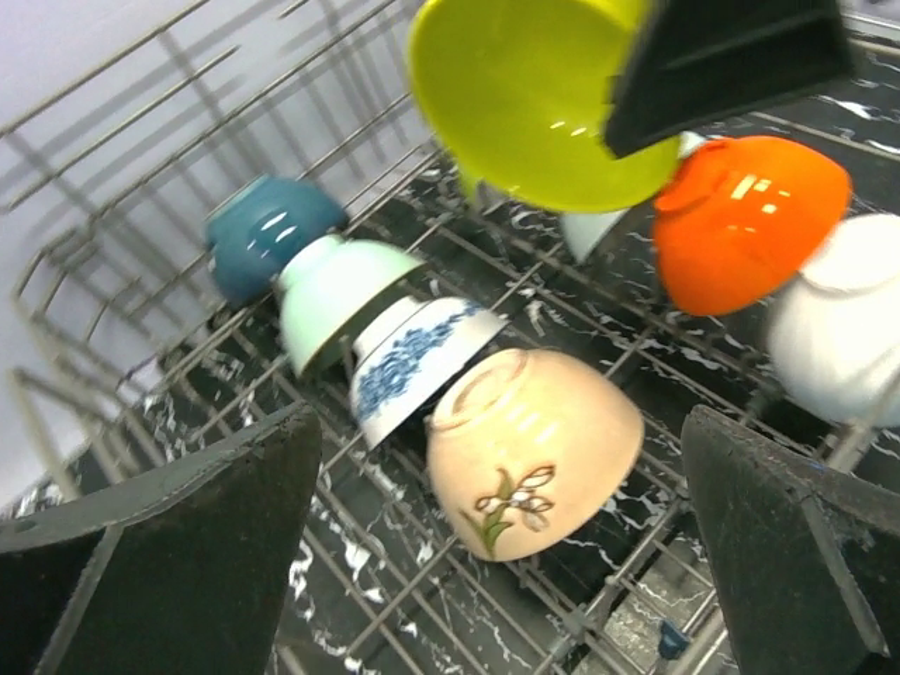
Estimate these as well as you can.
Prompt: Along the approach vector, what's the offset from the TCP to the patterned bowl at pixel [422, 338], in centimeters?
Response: 14.0 centimeters.

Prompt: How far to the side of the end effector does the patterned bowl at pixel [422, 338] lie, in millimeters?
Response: Left 46 millimeters.

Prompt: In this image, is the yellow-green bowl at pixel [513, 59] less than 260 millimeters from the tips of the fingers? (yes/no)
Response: Yes.

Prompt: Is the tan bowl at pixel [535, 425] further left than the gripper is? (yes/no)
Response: No.

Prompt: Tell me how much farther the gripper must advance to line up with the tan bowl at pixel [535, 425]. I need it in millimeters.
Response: 67 millimeters.

